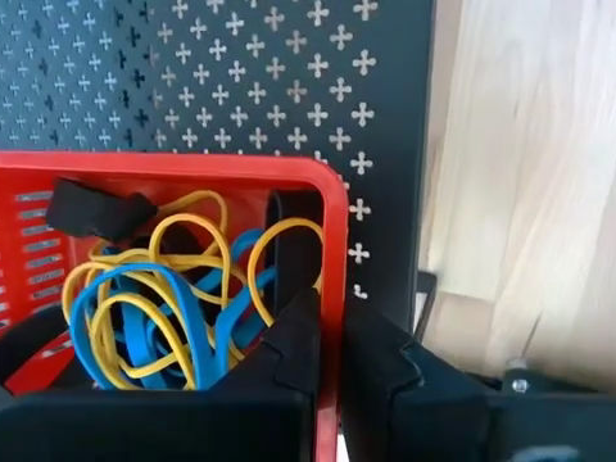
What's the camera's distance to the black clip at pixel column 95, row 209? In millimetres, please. 151 millimetres.
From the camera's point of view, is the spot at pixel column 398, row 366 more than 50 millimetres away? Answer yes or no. Yes.
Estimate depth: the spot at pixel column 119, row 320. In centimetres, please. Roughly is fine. 15 centimetres.
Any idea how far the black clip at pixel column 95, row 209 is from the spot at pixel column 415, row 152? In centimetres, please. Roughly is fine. 12 centimetres.
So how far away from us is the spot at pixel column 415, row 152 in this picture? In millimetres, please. 133 millimetres.
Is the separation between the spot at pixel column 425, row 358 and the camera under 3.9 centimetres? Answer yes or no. No.
